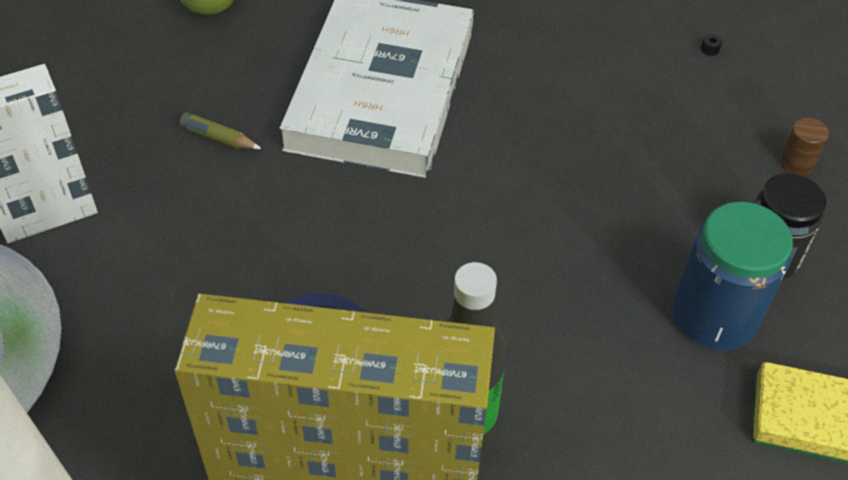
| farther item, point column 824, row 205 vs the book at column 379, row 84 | The book at column 379, row 84 |
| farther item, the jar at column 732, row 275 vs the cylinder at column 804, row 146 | The cylinder |
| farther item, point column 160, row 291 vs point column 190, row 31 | Point column 190, row 31 |
